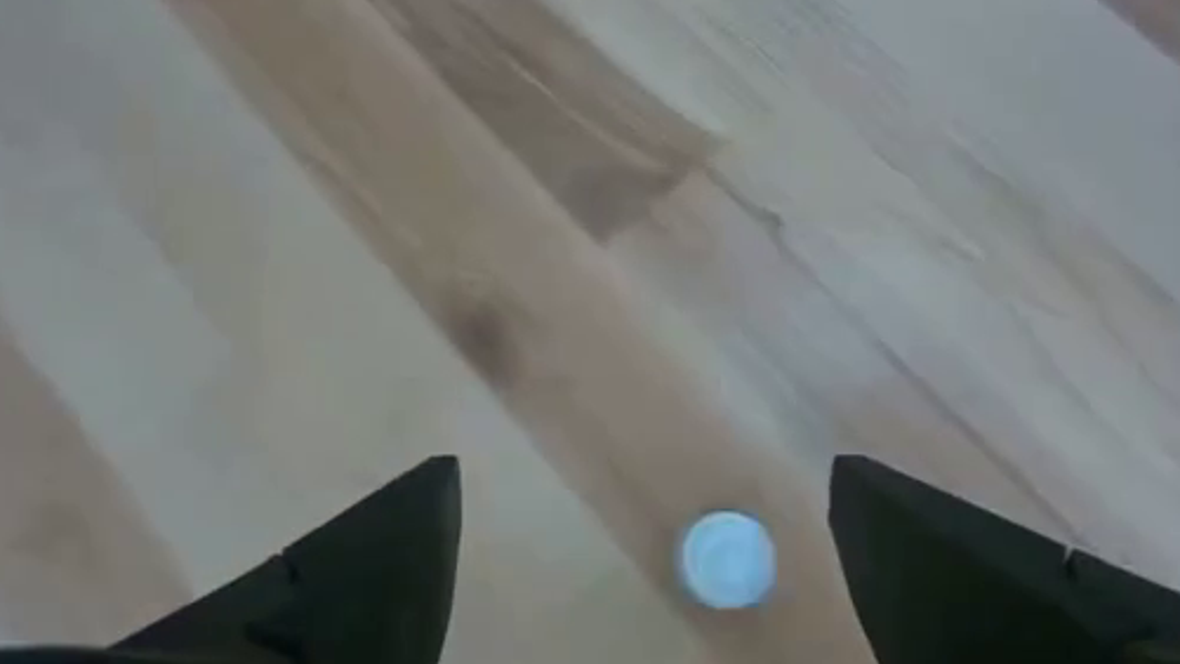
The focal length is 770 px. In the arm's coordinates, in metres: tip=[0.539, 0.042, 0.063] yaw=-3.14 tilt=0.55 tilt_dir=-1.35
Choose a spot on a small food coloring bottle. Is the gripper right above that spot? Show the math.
Small food coloring bottle: pixel (726, 559)
Spot straight below the gripper: (658, 486)
Error right in the picture ≈ 0.012 m
Error up in the picture ≈ -0.013 m
Picture right, in the arm's axes = (cos(yaw), sin(yaw)) = (cos(-3.14), sin(-3.14)) = (-1.000, -0.002)
Picture up, in the arm's axes = (-sin(yaw), cos(yaw)) = (0.002, -1.000)
Move = error right × picture right + error up × picture up = 0.012 × (-1.000, -0.002) + (-0.013) × (0.002, -1.000) = (-0.012, 0.013) m
Target = tip + move = (0.539, 0.042) + (-0.012, 0.013) = (0.527, 0.055) m
Length of the move = √((-0.012)² + 0.013²) = 0.018 m
Lined up (within 0.02 m)? 0.018 < 0.02, so yes
